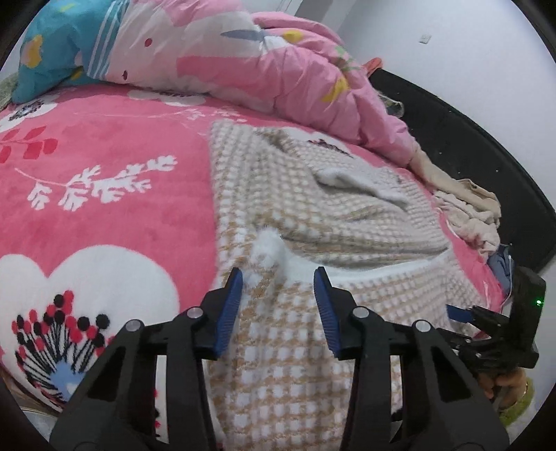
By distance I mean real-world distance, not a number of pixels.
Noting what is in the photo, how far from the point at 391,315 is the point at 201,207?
20.4 cm

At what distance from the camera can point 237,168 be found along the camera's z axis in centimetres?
20.8

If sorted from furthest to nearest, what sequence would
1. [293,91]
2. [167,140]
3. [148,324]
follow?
[293,91] → [167,140] → [148,324]

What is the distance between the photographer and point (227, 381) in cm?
10.0

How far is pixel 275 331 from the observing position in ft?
0.417

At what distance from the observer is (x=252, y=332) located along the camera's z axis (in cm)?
11.5

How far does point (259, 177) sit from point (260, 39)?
1.246ft

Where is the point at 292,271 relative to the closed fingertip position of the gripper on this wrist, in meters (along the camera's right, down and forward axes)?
(0.010, 0.004, 0.031)

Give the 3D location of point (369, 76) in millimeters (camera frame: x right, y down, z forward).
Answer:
(717, -1158, 1312)

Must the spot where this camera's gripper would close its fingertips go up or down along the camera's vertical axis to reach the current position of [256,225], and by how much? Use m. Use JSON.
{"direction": "up", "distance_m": 0.031}

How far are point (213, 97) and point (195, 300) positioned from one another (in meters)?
0.468

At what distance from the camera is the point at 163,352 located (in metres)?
0.061

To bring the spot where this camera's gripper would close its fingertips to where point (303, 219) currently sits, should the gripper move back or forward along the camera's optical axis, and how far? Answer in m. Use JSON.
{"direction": "forward", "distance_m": 0.056}

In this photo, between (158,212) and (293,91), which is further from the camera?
(293,91)

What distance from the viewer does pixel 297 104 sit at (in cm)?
46.8

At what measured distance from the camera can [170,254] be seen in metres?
0.149

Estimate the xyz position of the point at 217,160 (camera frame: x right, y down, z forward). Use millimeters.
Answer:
(-64, -62, 207)

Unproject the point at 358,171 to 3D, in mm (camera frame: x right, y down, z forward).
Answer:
(117, -73, 298)

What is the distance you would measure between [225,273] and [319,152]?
240mm

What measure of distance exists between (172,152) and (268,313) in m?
0.213

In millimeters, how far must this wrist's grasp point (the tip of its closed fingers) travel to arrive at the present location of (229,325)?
54

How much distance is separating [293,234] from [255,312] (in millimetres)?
75

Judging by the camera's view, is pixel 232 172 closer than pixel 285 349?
No

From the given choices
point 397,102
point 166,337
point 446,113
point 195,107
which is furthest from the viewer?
point 397,102

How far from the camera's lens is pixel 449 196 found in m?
0.544

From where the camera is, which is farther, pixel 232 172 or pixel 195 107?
pixel 195 107

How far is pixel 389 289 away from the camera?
0.584 feet
